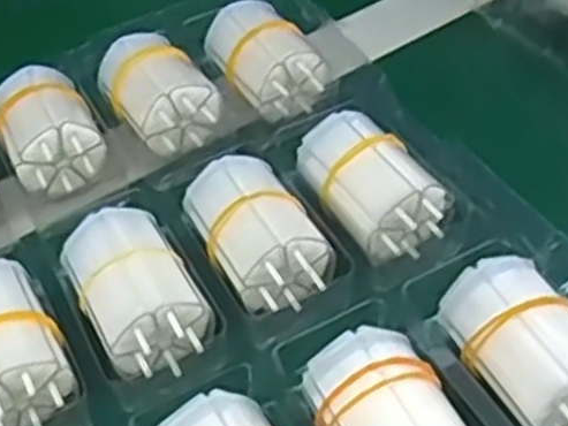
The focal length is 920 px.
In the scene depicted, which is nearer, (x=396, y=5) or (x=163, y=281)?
(x=163, y=281)

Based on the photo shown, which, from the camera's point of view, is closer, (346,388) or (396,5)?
(346,388)

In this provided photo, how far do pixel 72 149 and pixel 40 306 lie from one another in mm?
77

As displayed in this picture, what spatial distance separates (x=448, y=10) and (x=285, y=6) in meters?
0.09

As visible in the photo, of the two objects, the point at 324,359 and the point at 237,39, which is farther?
the point at 237,39

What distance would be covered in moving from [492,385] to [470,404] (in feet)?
0.04

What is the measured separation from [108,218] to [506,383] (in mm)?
154

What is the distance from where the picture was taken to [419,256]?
0.36 metres

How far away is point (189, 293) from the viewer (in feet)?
1.06

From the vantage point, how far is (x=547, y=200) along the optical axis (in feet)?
1.46

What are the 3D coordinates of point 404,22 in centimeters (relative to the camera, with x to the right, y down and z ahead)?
(6.5, -10.3, 49.1)

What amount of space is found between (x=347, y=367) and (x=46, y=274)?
0.404ft

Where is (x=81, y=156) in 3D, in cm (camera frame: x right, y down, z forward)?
(-8.6, -2.4, 38.6)

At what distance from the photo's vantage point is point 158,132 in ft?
1.29

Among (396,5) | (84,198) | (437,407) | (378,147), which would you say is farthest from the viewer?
(396,5)

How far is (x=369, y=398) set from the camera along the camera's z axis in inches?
11.18

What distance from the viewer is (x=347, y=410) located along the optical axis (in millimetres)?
285

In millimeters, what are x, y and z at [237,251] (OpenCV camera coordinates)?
(-17, 14, 337)

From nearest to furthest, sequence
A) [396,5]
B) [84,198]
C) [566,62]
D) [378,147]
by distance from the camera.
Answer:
[378,147], [84,198], [566,62], [396,5]

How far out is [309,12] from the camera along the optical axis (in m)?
0.45

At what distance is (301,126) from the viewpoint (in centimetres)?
39.5

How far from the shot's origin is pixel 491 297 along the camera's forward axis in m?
0.31

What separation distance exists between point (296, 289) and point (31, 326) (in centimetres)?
9.6
